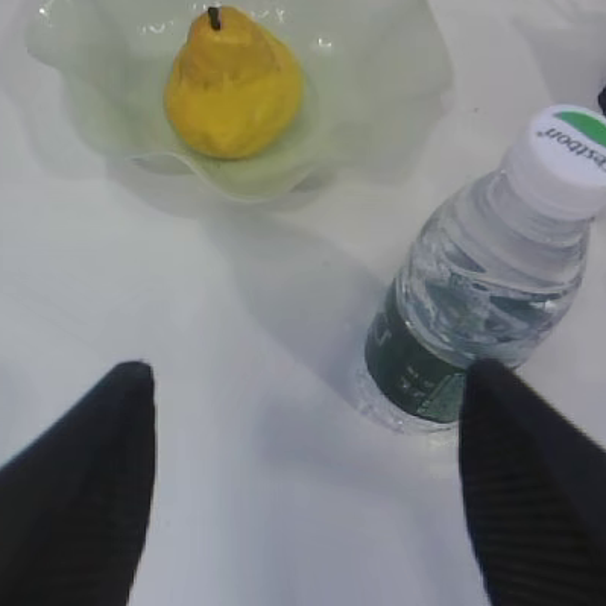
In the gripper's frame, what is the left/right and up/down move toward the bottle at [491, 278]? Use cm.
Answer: In the gripper frame, pointing the fingers straight at the bottle at [491, 278] calls for a shift of 6.0 cm to the right and 3.0 cm down.
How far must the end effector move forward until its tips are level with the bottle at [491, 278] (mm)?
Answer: In the pointing direction, the distance still to close between the jaws and the bottle at [491, 278] is 121 mm.
